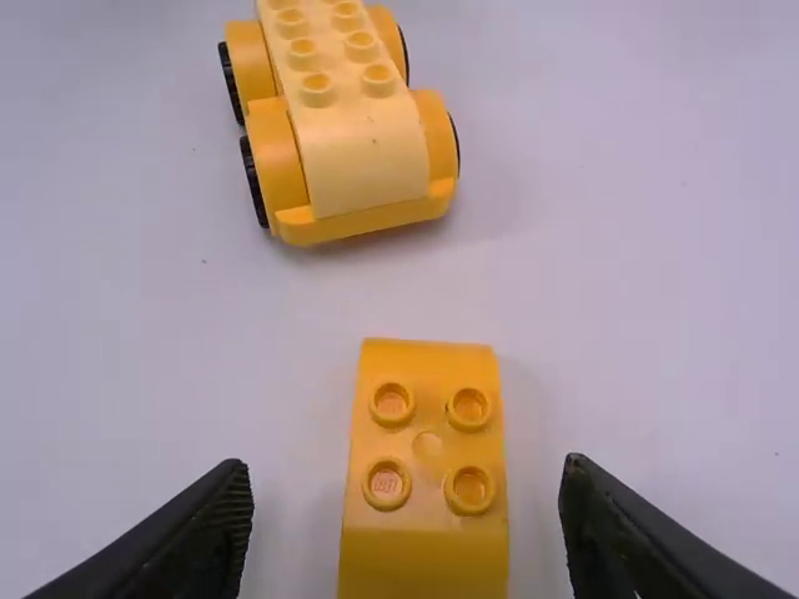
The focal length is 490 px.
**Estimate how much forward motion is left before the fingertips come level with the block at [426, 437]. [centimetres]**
0.6 centimeters

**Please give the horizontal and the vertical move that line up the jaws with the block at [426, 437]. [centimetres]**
0.4 centimeters right and 0.7 centimeters up

